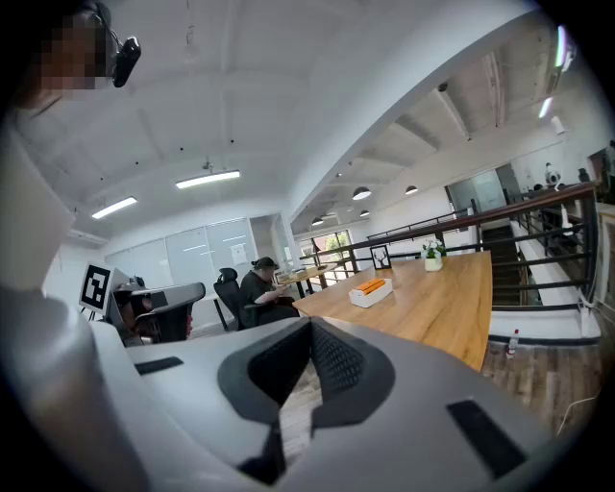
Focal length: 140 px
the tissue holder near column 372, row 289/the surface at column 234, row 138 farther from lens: the surface at column 234, row 138
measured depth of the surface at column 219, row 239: 10.8 feet
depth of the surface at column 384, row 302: 2.0 feet
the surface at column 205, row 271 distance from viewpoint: 10.0 feet
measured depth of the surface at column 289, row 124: 8.1 feet
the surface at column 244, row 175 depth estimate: 11.4 feet
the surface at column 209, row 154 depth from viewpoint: 8.2 feet
